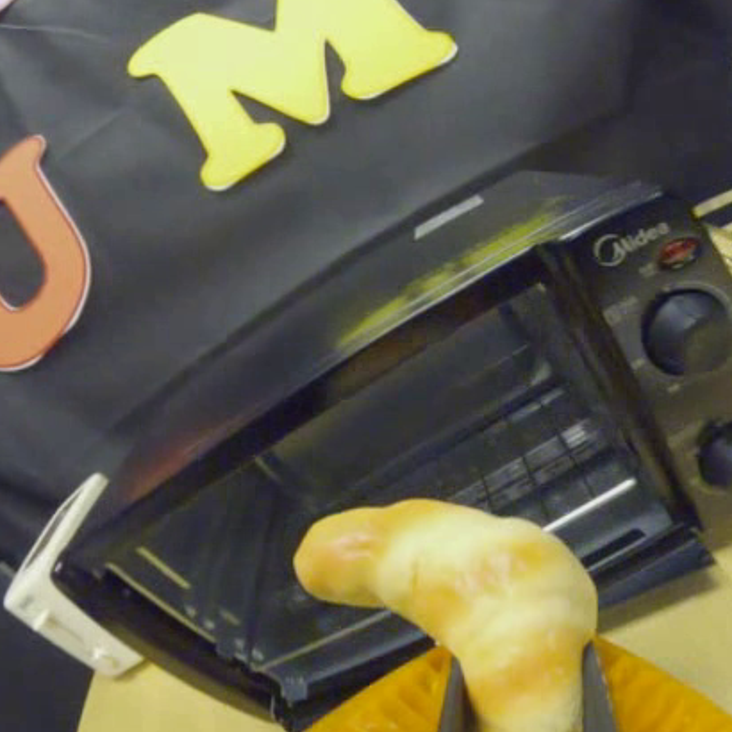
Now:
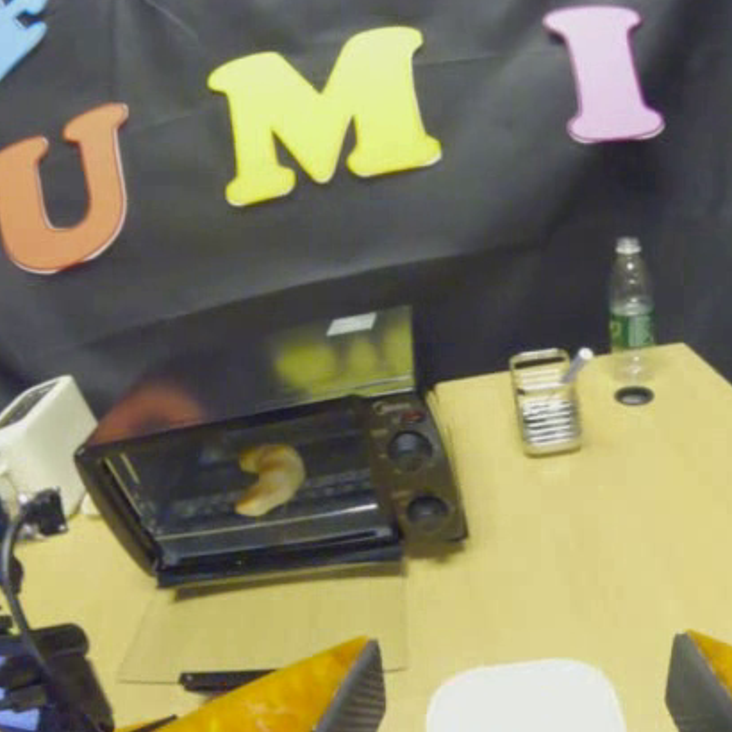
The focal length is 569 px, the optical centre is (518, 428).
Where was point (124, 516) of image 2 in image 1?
[179, 650]
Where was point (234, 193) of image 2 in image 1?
[213, 176]
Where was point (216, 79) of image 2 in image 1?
[138, 64]
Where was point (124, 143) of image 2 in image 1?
[53, 176]
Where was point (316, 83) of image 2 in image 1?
[263, 23]
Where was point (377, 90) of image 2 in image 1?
[342, 5]
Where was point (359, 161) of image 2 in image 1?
[357, 83]
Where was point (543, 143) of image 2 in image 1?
[573, 0]
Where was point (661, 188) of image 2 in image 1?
[722, 26]
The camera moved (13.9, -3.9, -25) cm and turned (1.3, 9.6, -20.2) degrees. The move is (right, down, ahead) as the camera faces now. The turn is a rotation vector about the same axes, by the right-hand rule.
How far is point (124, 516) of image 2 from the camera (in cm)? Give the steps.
Match in image 1: (179, 650)
Lens distortion: too large to triangulate
Estimated depth ≈ 46.4 cm
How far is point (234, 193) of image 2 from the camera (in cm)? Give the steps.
Match in image 1: (213, 176)
Lens distortion: too large to triangulate
Estimated depth ≈ 76.8 cm
